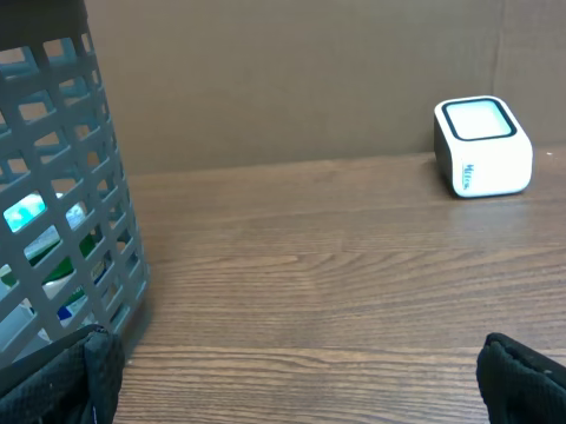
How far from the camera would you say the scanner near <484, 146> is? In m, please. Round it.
0.43 metres.
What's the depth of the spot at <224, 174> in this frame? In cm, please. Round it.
64 centimetres.
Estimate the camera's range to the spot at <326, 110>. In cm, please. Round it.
60 centimetres.
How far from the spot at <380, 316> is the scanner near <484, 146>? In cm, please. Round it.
24 centimetres.
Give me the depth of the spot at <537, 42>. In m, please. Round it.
0.49 metres.
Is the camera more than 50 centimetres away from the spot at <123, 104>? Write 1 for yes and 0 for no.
1
